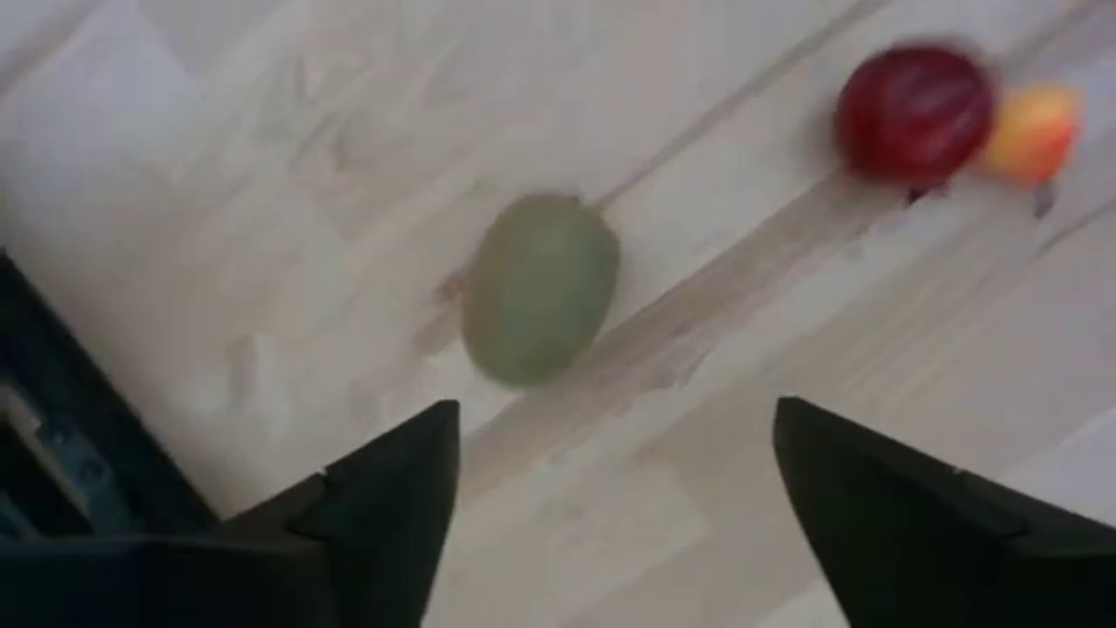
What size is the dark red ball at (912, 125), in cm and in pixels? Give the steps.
True size ≈ 4.5 cm
Edge pixels: (898, 183), (932, 45)
Apparent size = √((932 − 898)² + (183 − 45)²) = 142 px
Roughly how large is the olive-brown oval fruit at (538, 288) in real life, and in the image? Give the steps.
True size ≈ 7.3 cm
Edge pixels: (499, 379), (578, 200)
Apparent size = √((578 − 499)² + (379 − 200)²) = 196 px
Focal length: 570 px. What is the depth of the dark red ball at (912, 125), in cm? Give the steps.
Distance from the camera = focal length × true size ÷ apparent size = 570 × 4.5 ÷ 142 = 18.1 cm
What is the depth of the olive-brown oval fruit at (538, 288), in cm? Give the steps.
Distance from the camera = focal length × true size ÷ apparent size = 570 × 7.3 ÷ 196 = 21.2 cm
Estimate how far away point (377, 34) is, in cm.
23.7
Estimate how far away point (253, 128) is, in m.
0.250
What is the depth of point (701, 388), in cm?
24.1
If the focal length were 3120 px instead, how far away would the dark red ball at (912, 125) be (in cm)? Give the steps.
Distance from the camera = focal length × true size ÷ apparent size = 3120 × 4.5 ÷ 142 = 98.9 cm
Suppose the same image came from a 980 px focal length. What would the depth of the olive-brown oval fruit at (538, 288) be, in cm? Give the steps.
Distance from the camera = focal length × true size ÷ apparent size = 980 × 7.3 ÷ 196 = 36.5 cm
